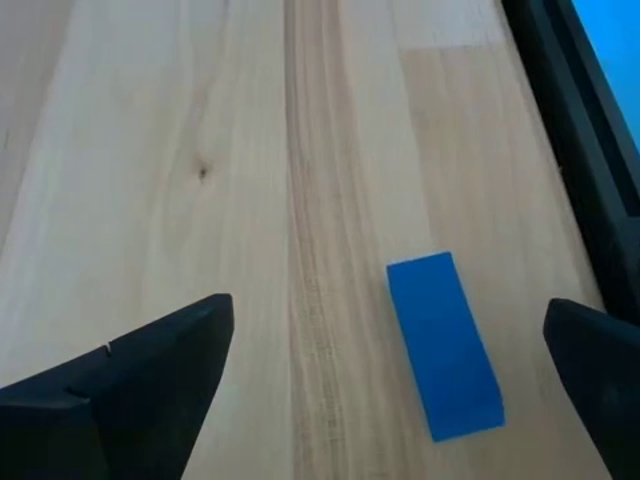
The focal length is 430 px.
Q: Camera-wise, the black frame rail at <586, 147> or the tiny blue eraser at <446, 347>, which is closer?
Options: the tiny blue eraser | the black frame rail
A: the tiny blue eraser
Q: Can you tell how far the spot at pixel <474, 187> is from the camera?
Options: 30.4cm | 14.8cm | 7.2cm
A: 14.8cm
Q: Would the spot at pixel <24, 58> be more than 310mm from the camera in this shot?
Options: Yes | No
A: No
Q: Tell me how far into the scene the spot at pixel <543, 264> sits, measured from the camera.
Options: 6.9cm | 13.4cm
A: 13.4cm
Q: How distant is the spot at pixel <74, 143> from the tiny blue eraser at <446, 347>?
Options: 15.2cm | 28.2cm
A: 15.2cm
